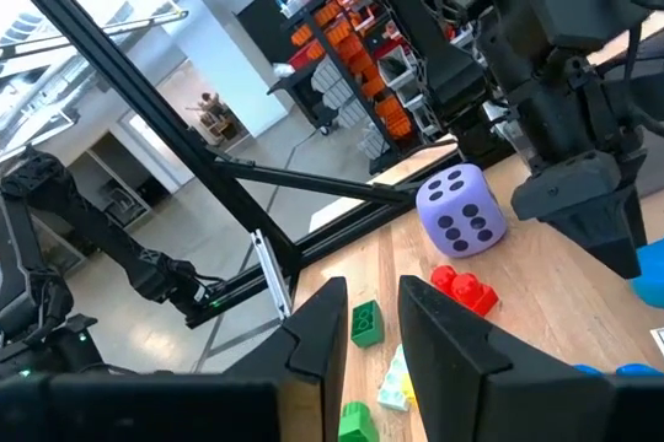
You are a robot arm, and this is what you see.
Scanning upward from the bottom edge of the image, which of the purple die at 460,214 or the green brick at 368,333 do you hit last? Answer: the purple die
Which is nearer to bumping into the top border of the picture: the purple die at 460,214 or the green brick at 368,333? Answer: the purple die
